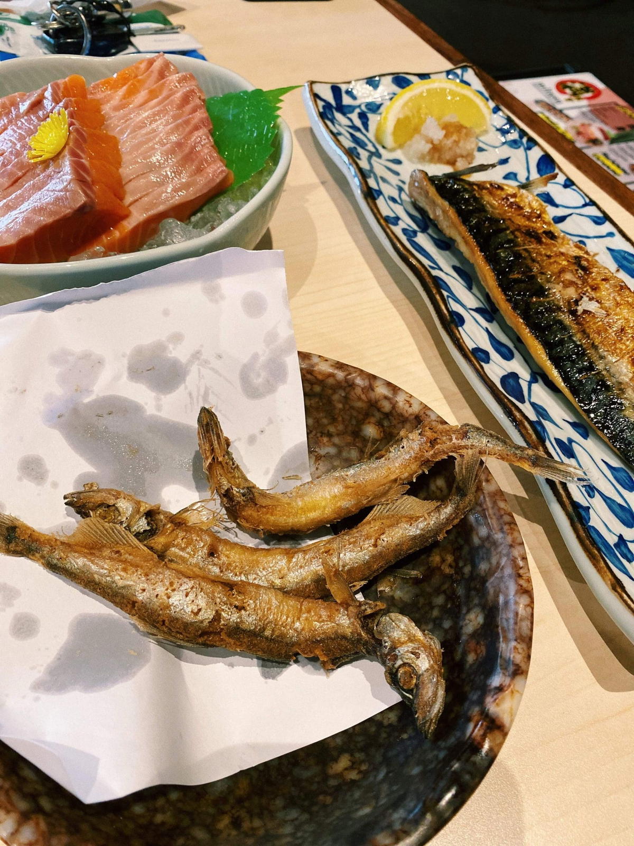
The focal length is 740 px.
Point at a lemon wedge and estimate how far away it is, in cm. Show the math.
Position in the image: (430, 107)
Edges: (379, 122), (484, 98)
Apparent size = √((484 - 379)² + (122 - 98)²) = 108 px
True size ≈ 5.8 cm
Depth = focal length · true size / apparent size = 740 · 5.8 / 108 = 39.7 cm
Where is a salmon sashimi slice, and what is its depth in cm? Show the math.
Position in the image: (159, 150)
Edges: (149, 239), (160, 56)
Apparent size = √((160 - 149)² + (239 - 56)²) = 183 px
True size ≈ 7.1 cm
Depth = focal length · true size / apparent size = 740 · 7.1 / 183 = 28.7 cm
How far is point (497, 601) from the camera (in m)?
0.208
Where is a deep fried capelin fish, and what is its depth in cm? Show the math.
Position in the image: (291, 563)
Edges: (78, 513), (470, 506)
Apparent size = √((470 - 78)² + (513 - 506)²) = 392 px
True size ≈ 11.7 cm
Depth = focal length · true size / apparent size = 740 · 11.7 / 392 = 22.1 cm
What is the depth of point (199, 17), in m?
0.490
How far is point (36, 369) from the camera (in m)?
0.230
